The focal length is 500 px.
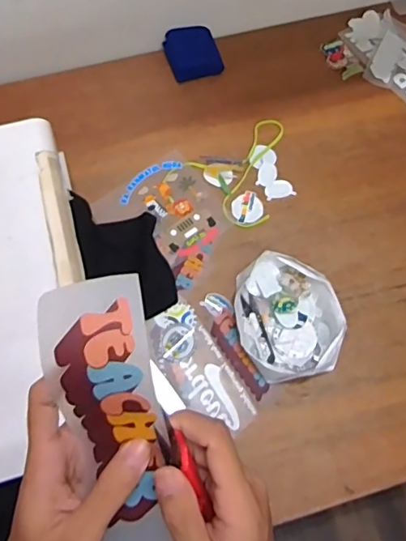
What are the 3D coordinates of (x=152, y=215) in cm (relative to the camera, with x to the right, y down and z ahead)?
(-9.5, -10.7, 91.4)

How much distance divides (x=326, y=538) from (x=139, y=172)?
1.170m

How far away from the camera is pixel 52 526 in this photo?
306 millimetres

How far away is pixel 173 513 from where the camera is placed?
301 millimetres

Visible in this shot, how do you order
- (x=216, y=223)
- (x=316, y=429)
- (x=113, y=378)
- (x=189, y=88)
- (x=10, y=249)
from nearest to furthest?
(x=113, y=378), (x=10, y=249), (x=316, y=429), (x=216, y=223), (x=189, y=88)

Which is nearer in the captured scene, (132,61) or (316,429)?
(316,429)

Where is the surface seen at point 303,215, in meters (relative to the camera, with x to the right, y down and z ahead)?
(0.186, -0.109, 0.934)

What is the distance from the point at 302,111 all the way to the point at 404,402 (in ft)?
1.855

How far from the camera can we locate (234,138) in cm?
98.0

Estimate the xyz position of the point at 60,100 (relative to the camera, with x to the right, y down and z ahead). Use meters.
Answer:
(-0.302, -0.361, 0.985)

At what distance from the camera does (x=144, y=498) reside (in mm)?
328

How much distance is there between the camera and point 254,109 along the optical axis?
3.297 feet

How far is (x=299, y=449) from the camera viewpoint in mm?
817

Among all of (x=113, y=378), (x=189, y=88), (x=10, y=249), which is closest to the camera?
(x=113, y=378)

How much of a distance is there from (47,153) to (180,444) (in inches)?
22.36

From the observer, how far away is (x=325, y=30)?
1.082 metres

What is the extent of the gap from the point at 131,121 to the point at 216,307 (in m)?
0.418

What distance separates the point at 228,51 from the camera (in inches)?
41.44

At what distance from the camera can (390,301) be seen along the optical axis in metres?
0.895

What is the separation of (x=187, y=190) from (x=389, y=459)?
539 millimetres

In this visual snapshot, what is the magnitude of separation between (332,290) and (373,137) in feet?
1.189

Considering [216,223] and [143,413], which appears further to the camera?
[216,223]

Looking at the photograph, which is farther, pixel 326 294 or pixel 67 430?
pixel 326 294
